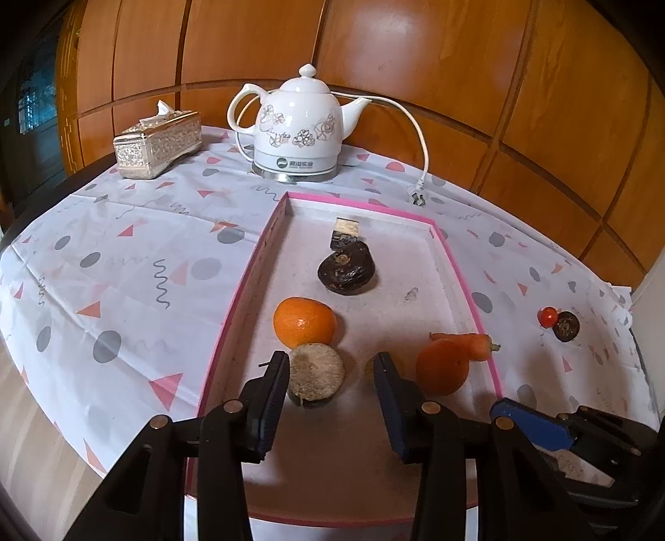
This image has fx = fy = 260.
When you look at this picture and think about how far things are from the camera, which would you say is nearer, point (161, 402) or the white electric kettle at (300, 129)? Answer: Point (161, 402)
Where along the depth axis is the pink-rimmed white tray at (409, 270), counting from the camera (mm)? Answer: About 258 mm
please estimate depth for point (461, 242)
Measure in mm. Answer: About 324 mm
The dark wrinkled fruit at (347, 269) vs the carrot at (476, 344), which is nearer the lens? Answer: The carrot
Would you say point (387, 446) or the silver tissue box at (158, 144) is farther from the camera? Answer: The silver tissue box at (158, 144)
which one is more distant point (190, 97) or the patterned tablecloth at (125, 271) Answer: Point (190, 97)
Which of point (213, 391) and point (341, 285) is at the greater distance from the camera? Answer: Point (341, 285)
